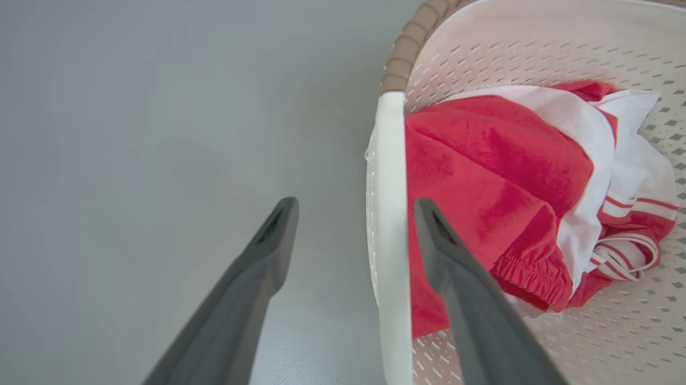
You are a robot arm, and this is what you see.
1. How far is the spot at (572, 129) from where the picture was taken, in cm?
17.8cm.
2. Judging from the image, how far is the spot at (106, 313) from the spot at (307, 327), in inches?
6.4in.
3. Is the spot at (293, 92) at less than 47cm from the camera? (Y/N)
Y.
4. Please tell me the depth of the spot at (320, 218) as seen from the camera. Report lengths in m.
0.244m.
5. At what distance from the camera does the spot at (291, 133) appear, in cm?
24.6cm.
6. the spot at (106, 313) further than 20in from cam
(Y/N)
N.
